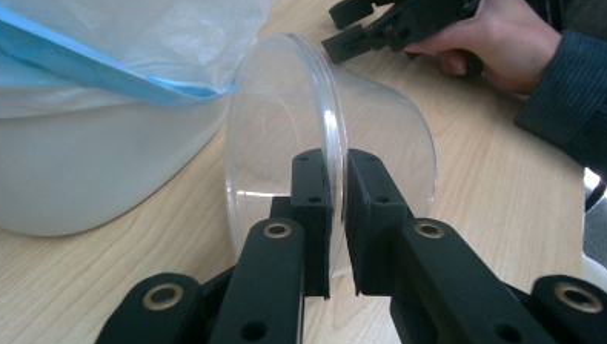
Q: Estimate depth: the spot at column 341, row 175. (in cm) Digits only.
A: 10.2
Q: The spot at column 77, row 22 — depth? (in cm) Digits only.
A: 9.5
Q: Any idea how far the spot at column 501, row 191 is from the spot at column 575, row 132? (in cm) Digits only.
A: 8.3
Q: How far back from the lens is the spot at column 501, row 191? (in cm) Digits only.
A: 25.3
Q: Which has the larger distance to the camera, the spot at column 537, row 45 or the spot at column 274, row 171?
A: spot at column 537, row 45
Q: I'm trying to figure out if the spot at column 575, row 132 or the spot at column 71, row 334 is closer to the camera. Which?
A: spot at column 71, row 334
